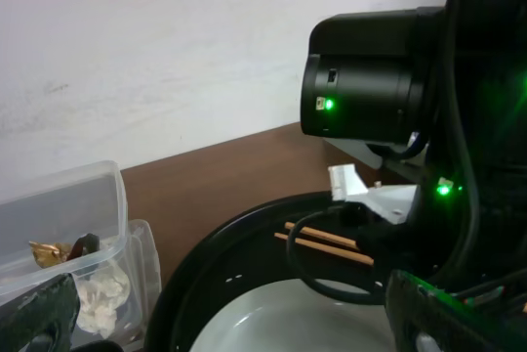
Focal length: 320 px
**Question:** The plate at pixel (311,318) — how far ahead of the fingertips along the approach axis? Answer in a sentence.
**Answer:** The approach-axis offset between the TCP and the plate at pixel (311,318) is 0.123 metres.

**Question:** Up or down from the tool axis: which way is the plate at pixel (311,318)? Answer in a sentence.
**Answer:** In the end effector's frame, the vertical direction toward the plate at pixel (311,318) is down.

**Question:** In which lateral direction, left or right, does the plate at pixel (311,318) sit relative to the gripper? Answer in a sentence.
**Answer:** Aligning the TCP with the plate at pixel (311,318) requires a shift to the right.

